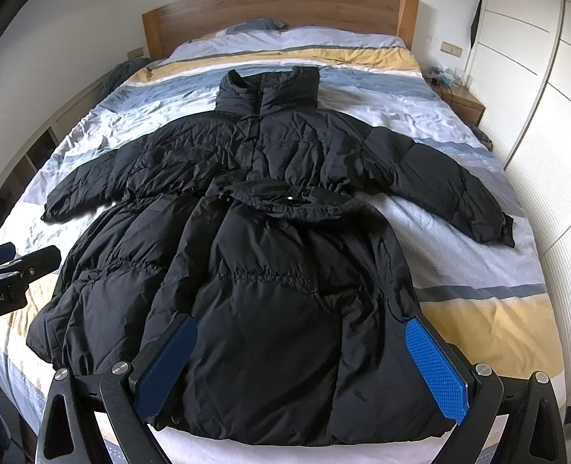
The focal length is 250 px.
The extra depth of the spot at pixel column 496, row 324 over the spot at pixel column 297, row 417 is 71 millimeters.
The extra depth of the spot at pixel column 442, row 232 over the spot at pixel column 311, row 205 is 47 millimeters.
The extra depth of the spot at pixel column 161, row 234 over the spot at pixel column 198, row 377 is 110 millimeters.
